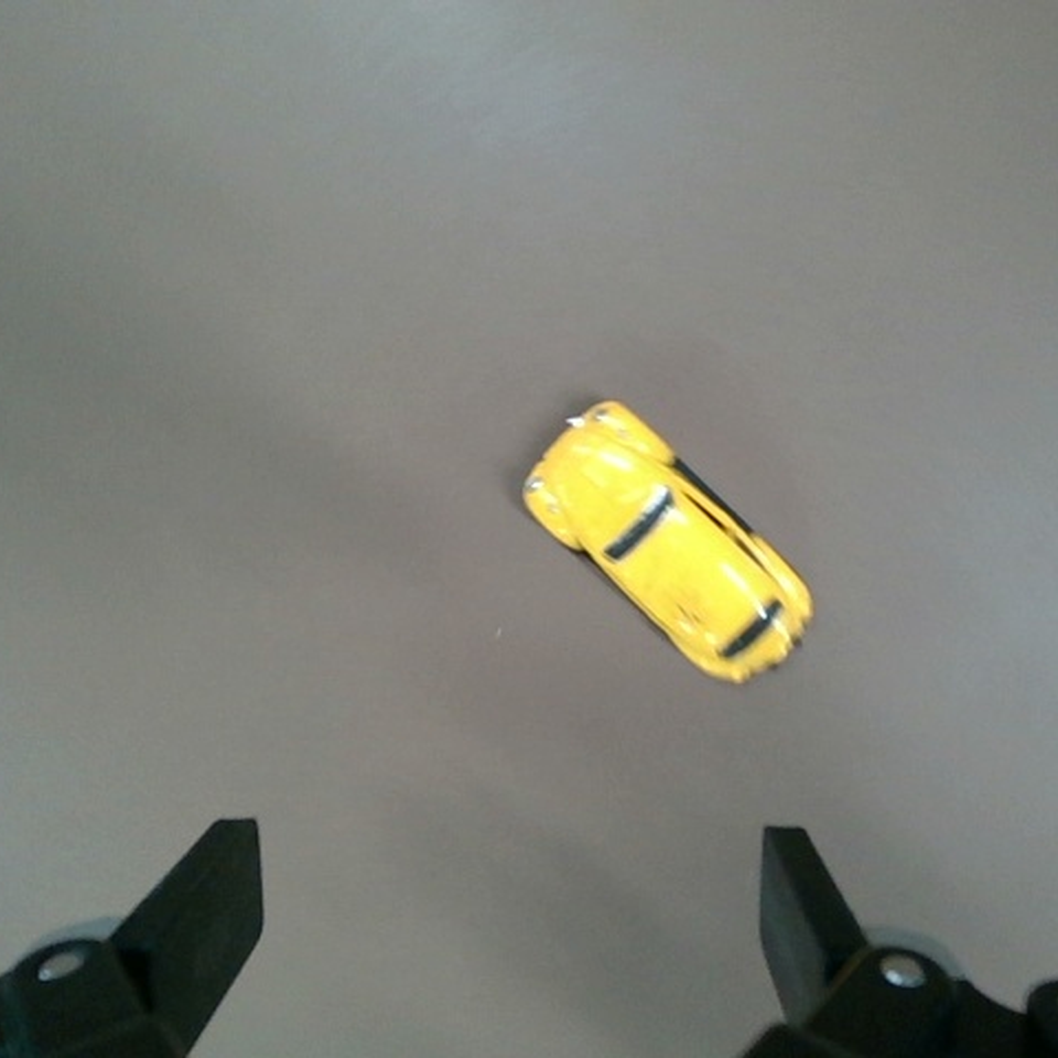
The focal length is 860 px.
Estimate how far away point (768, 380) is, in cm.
29.0
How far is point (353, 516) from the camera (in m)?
0.305
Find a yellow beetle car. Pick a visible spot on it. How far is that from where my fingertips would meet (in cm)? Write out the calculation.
Where the fingertips would meet: at (517, 843), depth: about 16.4 cm
Yellow beetle car: at (609, 490), depth: about 26.8 cm
Ahead = object depth - fingertip depth = 26.8 - 16.4 = 10.4 cm
Right of the fingertips: about 2.2 cm
Down from the fingertips: about -7.3 cm
Distance = sqrt(ahead^2 + right^2 + down^2) = sqrt(10.4^2 + 2.2^2 + (-7.3)^2) = 12.9 cm
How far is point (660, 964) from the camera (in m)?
0.328
